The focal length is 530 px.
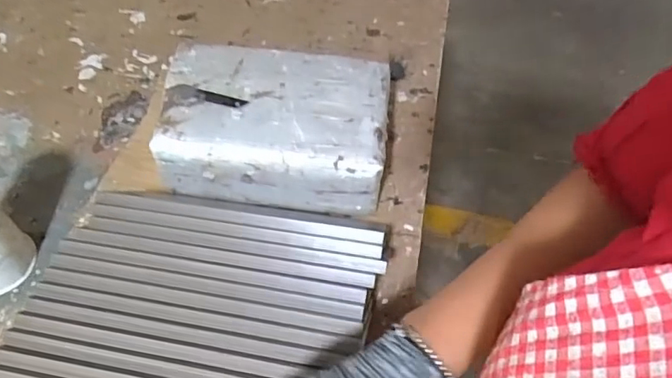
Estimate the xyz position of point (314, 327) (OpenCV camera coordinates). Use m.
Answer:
(-0.018, 0.118, 0.449)

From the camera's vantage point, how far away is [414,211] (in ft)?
2.176

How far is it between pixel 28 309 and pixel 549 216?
17.43 inches

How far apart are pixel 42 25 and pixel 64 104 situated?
21.4cm

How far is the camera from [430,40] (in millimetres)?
914

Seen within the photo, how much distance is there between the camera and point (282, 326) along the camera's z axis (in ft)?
1.477

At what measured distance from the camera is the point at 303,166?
0.588 m

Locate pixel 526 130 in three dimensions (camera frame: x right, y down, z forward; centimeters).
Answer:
(77.9, -24.0, 215.4)

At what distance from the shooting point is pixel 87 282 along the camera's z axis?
1.590ft

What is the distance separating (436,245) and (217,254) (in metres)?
1.284

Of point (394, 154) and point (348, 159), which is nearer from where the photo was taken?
point (348, 159)

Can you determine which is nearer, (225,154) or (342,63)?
(225,154)

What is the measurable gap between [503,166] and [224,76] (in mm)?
1590

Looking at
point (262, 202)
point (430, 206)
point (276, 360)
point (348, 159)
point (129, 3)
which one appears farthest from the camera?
point (430, 206)

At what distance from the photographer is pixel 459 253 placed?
1.671 metres

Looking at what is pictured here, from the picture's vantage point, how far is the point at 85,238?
20.33 inches

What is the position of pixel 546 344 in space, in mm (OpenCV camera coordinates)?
(83, 61, 208)

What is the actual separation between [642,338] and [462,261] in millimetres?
1523

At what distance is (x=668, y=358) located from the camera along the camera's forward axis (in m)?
0.170

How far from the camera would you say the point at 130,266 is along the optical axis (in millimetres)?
495

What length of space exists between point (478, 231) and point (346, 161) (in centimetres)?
127.4

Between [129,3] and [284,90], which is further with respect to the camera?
[129,3]

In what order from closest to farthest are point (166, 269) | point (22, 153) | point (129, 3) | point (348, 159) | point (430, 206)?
1. point (166, 269)
2. point (348, 159)
3. point (22, 153)
4. point (129, 3)
5. point (430, 206)
